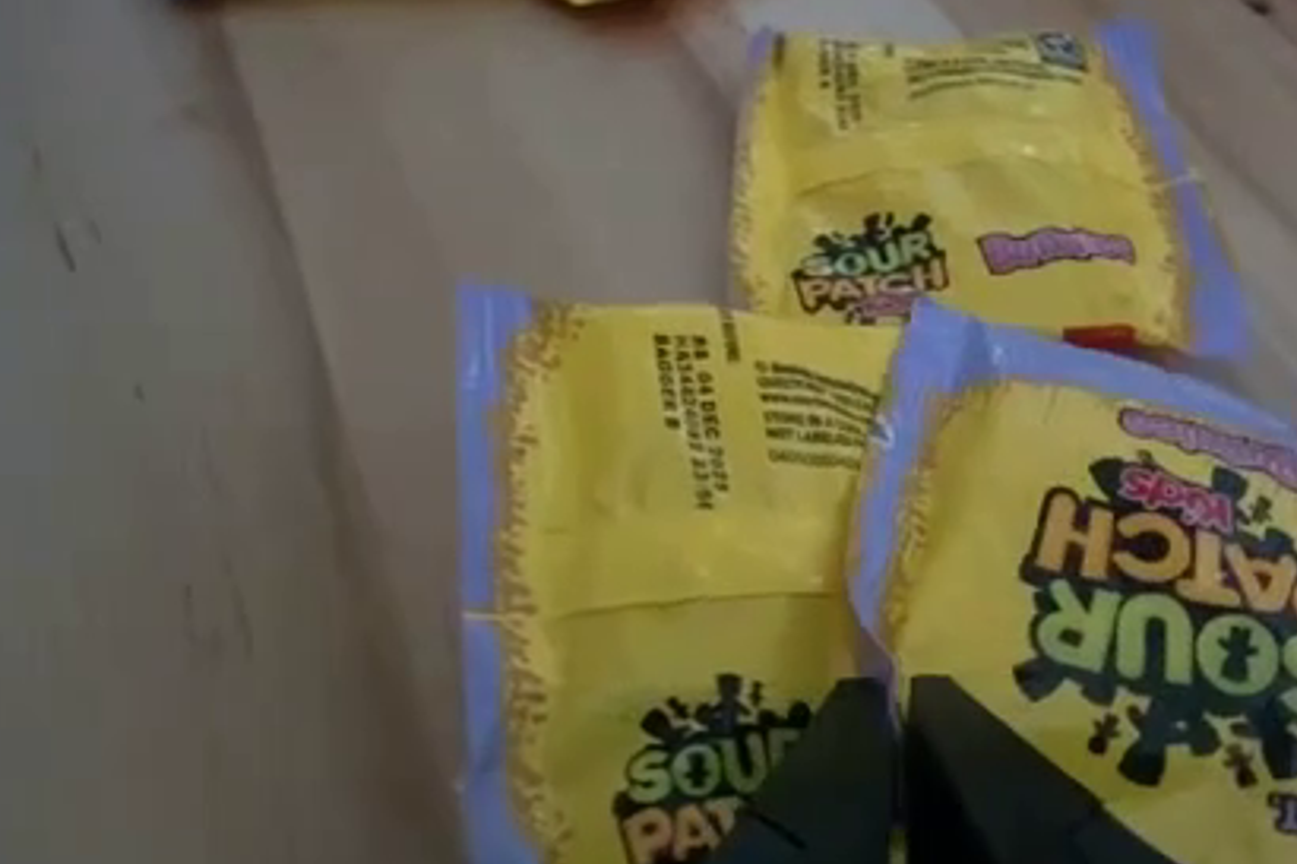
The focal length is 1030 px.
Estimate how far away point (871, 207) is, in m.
0.155
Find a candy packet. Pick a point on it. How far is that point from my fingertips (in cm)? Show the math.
Where the fingertips would meet: pixel (867, 718), depth ≈ 10.9 cm
Candy packet: pixel (665, 422), depth ≈ 12.4 cm
Ahead = object depth − fingertip depth = 12.4 − 10.9 = 1.5 cm
Right of the fingertips ≈ -2.3 cm
Down from the fingertips ≈ -3.3 cm
Total distance = √(ahead² + right² + down²) = √(1.5² + (-2.3)² + (-3.3)²) = 4.3 cm
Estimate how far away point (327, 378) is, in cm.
14.2
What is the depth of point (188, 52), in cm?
17.9
